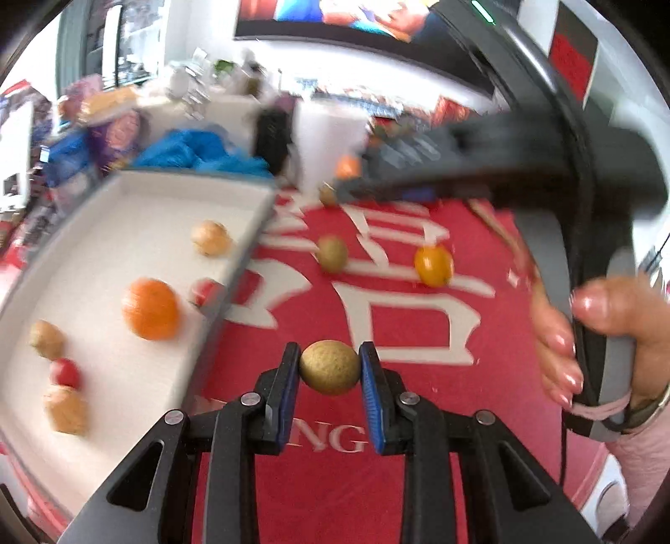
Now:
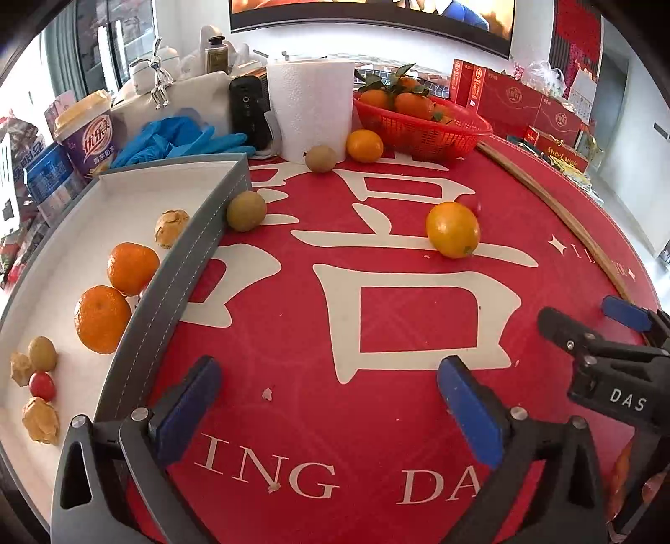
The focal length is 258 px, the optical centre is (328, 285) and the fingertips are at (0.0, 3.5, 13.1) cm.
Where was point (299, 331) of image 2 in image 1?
[329, 332]
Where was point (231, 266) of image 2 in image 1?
[266, 278]
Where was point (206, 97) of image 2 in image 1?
[236, 118]
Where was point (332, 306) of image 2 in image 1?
[350, 315]
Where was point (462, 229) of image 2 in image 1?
[441, 267]
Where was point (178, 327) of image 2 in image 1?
[225, 325]
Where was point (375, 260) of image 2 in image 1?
[378, 283]
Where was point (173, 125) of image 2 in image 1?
[202, 138]
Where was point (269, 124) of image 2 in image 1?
[288, 155]
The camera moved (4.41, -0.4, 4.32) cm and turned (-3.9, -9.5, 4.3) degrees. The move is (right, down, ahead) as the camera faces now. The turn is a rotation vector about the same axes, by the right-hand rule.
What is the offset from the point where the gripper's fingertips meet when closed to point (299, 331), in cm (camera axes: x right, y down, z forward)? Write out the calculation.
Match in image 1: (329, 332)
Lens distortion: small
Without the rotation = (329, 332) rotated by (3.9, 9.5, -4.3) degrees = (375, 313)
Shift in x = 375 − 299 = 76 px
Pixels from centre = 375 − 328 = 47 px
Depth = (focal length × move right − pixels from centre × move ahead) / shift = (258 × 4.41 − 47 × 4.32) / 76 = (1137.78 − 203.04) / 76 = 934.74 / 76 = 12.3 cm
Right of the camera = (x − centre x) × depth / focal length = (299 − 328) × 12.3 / 258 = -1.4 cm
Down from the camera = (y − centre y) × depth / focal length = (331 − 285) × 12.3 / 258 = 2.2 cm
From the fingertips = (right, down, depth) − fingertips = (-1.4, 2.2, 12.3) − (0.0, 3.5, 13.1) = (-1.4, -1.3, -0.8) cm
Is that point where the fingertips would close? maybe
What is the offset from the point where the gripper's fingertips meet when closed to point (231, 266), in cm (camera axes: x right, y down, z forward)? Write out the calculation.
Match in image 1: (266, 278)
Lens distortion: small
Without the rotation = (266, 278) rotated by (3.9, 9.5, -4.3) degrees = (309, 264)
Shift in x = 309 − 231 = 78 px
Pixels from centre = 309 − 328 = -19 px
Depth = (focal length × move right − pixels from centre × move ahead) / shift = (258 × 4.41 − (-19) × 4.32) / 78 = (1137.78 − (-82.08)) / 78 = 1219.86 / 78 = 15.6 cm
Right of the camera ≈ -6.2 cm
Down from the camera ≈ -1.2 cm
From the fingertips = (right, down, depth) − fingertips = (-6.2, -1.2, 15.6) − (0.0, 3.5, 13.1) = (-6.2, -4.7, 2.5) cm
Is that point where the fingertips would close? no
